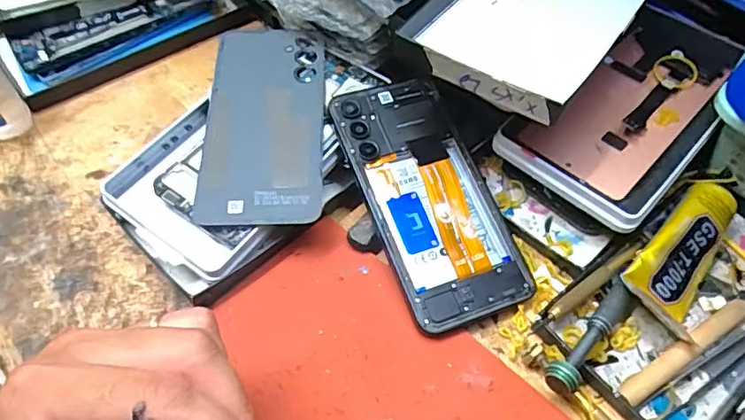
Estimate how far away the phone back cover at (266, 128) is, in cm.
35.7
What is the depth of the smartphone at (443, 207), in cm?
33.9
